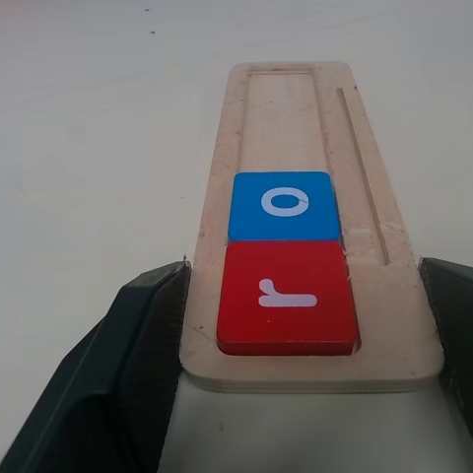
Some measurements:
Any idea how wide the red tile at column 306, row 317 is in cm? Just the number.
3.1

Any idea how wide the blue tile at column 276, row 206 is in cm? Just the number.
3.1

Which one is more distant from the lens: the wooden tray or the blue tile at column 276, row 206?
wooden tray

